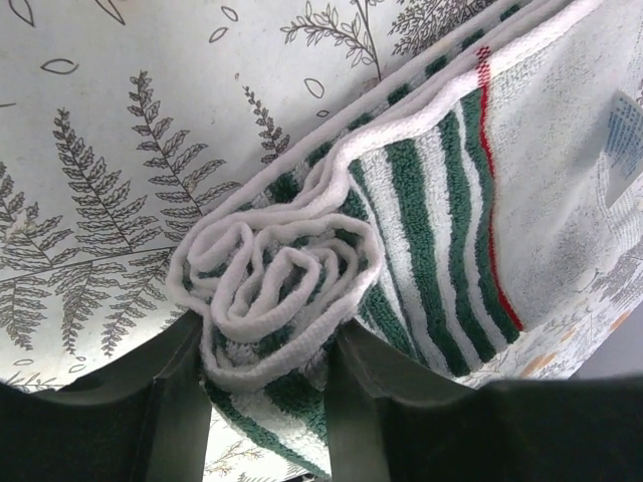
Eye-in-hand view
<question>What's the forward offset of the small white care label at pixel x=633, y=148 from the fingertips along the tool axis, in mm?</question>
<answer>67 millimetres.</answer>
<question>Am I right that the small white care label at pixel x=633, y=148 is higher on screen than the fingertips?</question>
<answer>Yes.</answer>
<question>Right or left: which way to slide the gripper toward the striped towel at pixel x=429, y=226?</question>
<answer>Right.</answer>
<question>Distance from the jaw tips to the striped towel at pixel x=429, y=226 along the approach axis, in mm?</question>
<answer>26 millimetres.</answer>
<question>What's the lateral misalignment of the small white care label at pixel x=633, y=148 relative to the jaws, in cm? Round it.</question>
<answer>15 centimetres to the right.</answer>
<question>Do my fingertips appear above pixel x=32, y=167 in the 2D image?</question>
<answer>No.</answer>
